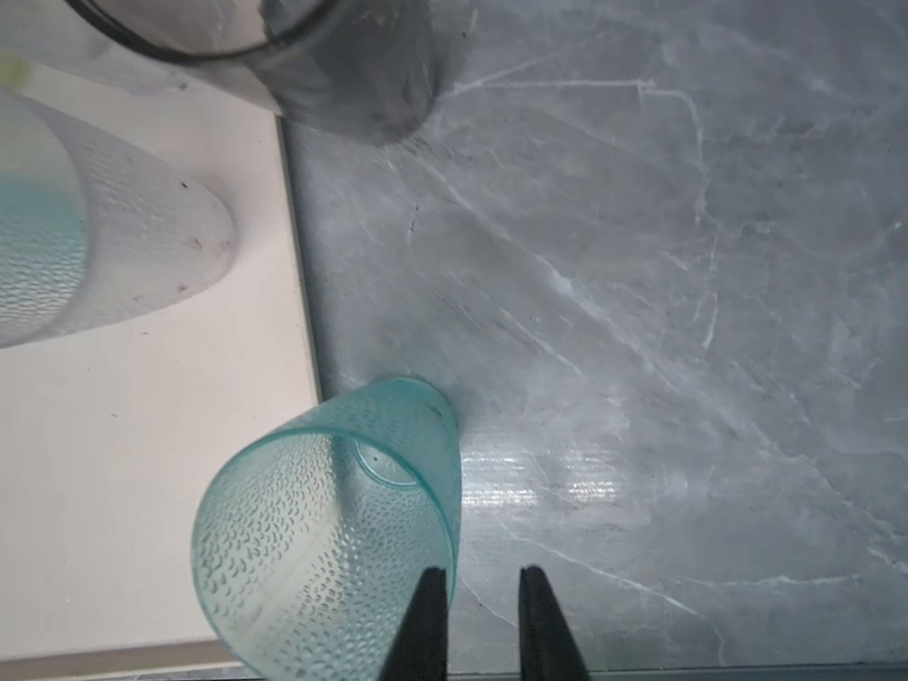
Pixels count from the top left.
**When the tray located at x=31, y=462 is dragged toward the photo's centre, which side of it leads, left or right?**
Right.

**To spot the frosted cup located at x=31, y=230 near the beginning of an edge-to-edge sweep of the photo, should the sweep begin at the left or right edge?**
Left.

